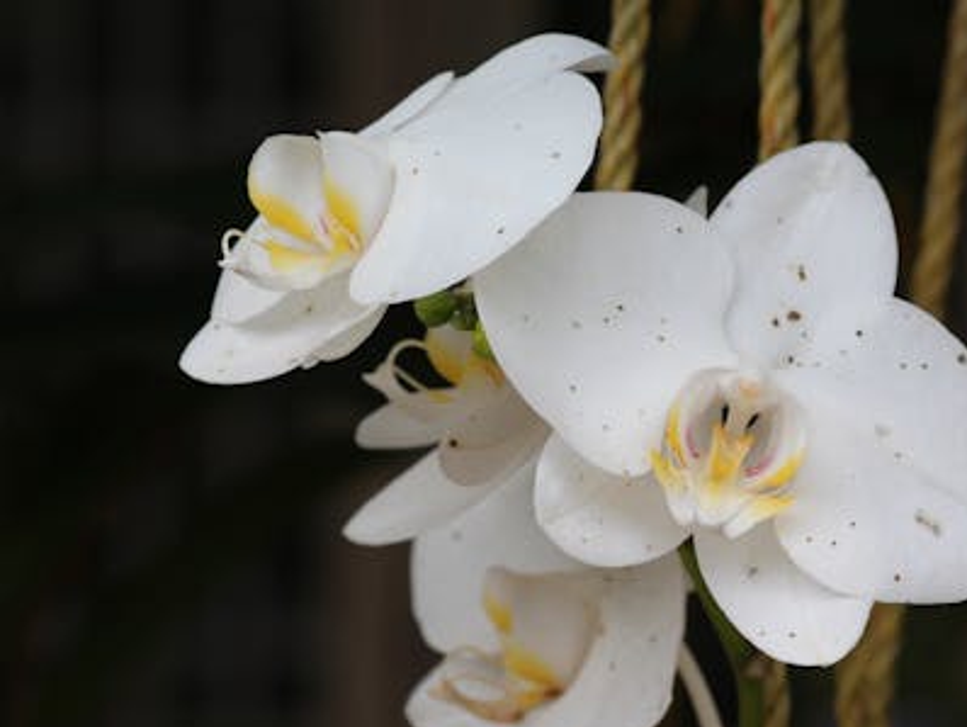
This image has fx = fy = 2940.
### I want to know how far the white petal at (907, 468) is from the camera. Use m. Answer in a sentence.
The white petal at (907, 468) lies at roughly 0.461 m from the camera.

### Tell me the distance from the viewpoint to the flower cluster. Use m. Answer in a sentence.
The camera is separated from the flower cluster by 0.460 m.

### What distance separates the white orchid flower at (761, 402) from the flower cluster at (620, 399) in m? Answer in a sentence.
A straight line from the white orchid flower at (761, 402) to the flower cluster at (620, 399) would be 0.022 m long.

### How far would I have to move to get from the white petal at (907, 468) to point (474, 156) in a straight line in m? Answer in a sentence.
The distance separating the white petal at (907, 468) and point (474, 156) is roughly 0.083 m.

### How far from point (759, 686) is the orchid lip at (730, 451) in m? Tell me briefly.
Straight-line distance, the orchid lip at (730, 451) to point (759, 686): 0.056 m.

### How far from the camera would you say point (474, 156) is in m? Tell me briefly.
The range from the camera to point (474, 156) is 0.455 m.

